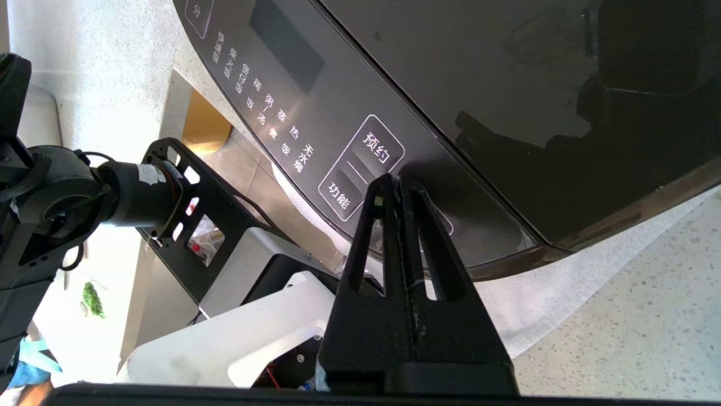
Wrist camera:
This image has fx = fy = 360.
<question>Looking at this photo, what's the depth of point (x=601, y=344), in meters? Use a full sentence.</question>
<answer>The distance between the lens and point (x=601, y=344) is 0.285 m.</answer>
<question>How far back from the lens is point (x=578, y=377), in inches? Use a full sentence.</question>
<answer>From the viewpoint of this photo, point (x=578, y=377) is 11.7 in away.</answer>
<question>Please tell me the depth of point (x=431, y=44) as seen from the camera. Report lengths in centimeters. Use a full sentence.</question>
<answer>From the lens, point (x=431, y=44) is about 11.0 cm away.</answer>
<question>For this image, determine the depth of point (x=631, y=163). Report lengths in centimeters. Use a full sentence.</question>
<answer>The distance from the camera to point (x=631, y=163) is 8.9 cm.</answer>
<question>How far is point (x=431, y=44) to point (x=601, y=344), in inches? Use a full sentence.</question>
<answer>The segment joining point (x=431, y=44) and point (x=601, y=344) has a length of 11.5 in.</answer>
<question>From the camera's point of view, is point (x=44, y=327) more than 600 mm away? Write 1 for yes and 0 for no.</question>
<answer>1</answer>
